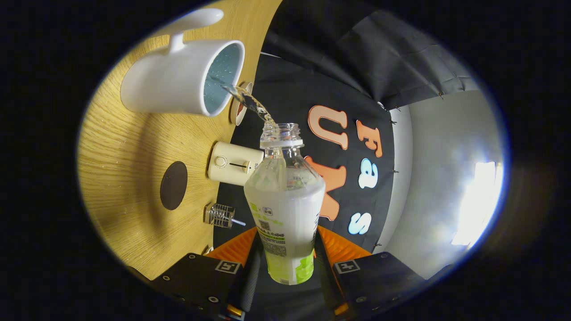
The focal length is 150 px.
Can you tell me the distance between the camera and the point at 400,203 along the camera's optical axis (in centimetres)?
149.9

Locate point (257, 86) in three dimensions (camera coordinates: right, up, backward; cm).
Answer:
(-18.5, 52.6, -71.6)

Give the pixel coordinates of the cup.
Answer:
[178, 80]

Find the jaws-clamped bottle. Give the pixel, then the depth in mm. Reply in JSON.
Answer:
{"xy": [285, 200], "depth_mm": 83}

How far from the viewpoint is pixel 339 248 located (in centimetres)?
9.0

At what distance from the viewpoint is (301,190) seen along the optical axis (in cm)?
8.5

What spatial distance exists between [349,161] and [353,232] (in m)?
0.547

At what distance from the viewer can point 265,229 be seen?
9.8 centimetres

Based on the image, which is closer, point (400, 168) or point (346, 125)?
point (346, 125)

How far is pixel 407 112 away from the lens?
1558 millimetres

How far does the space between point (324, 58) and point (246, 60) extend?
2.261 ft

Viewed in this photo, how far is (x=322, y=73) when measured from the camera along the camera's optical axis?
0.874 m

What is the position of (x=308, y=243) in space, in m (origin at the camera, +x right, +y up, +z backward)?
(0.016, -0.074, -0.105)

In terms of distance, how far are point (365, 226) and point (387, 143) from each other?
846mm

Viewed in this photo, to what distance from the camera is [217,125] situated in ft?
1.160

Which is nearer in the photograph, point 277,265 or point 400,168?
point 277,265

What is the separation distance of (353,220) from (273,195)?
94.6cm

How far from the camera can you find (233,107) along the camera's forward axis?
0.397 meters

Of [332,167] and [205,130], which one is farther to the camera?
[332,167]
